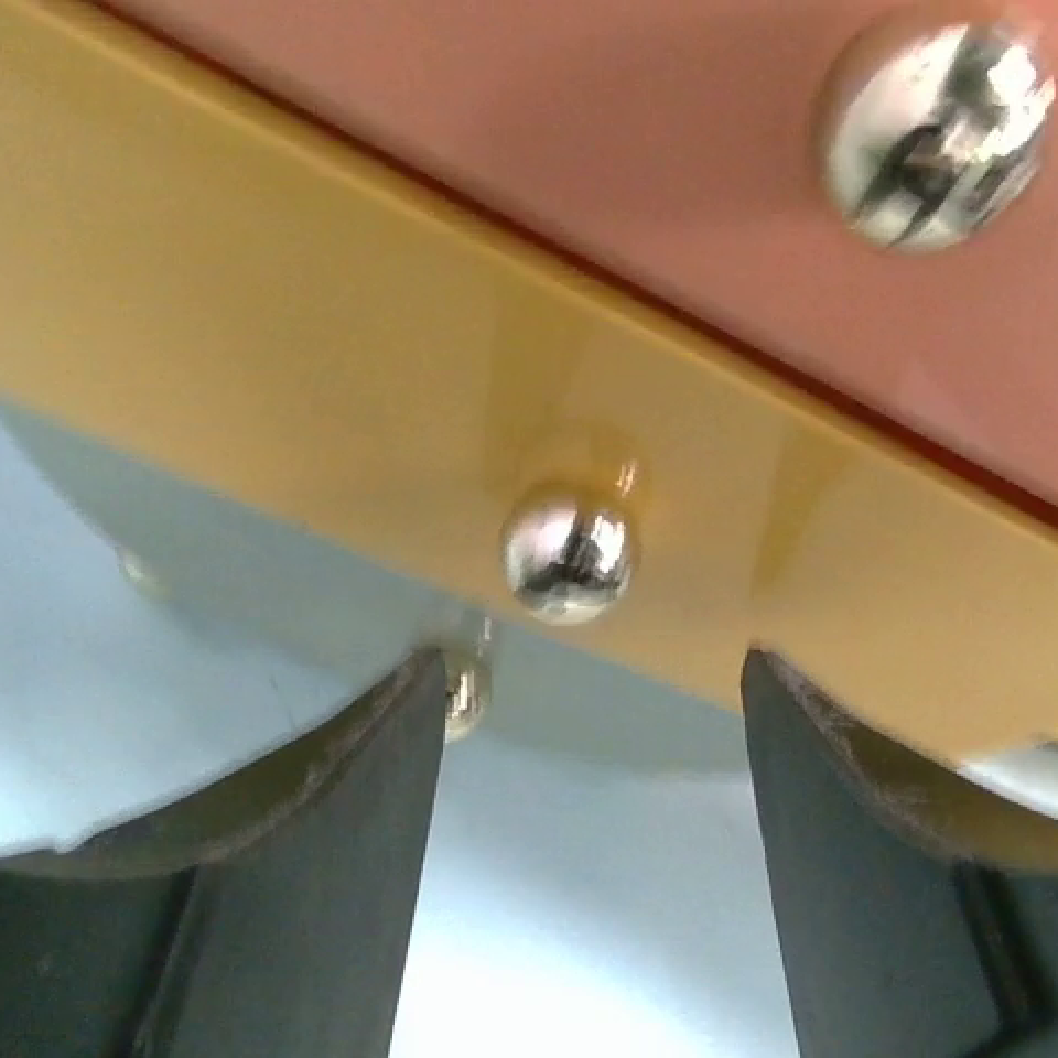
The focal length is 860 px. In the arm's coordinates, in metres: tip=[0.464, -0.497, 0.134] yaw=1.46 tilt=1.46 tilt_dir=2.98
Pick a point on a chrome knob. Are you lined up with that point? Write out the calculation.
Chrome knob: pixel (931, 142)
Where the gripper would land if lowered vertically: (437, 798)
Error right in the picture: about 0.001 m
Error up in the picture: about 0.017 m
Picture right, in the arm's axes = (cos(yaw), sin(yaw)) = (cos(1.46), sin(1.46)) = (0.111, 0.994)
Picture up, in the arm's axes = (-sin(yaw), cos(yaw)) = (-0.994, 0.111)
Move = error right * picture right + error up * picture up = 0.001 * (0.111, 0.994) + 0.017 * (-0.994, 0.111) = (-0.017, 0.003) m
Goal = tip + move = (0.464, -0.497) + (-0.017, 0.003) = (0.447, -0.494) m
Distance to move = sqrt((-0.017)^2 + 0.003^2) = 0.017 m
Lined up (within 0.02 m)? 0.017 < 0.02, so yes
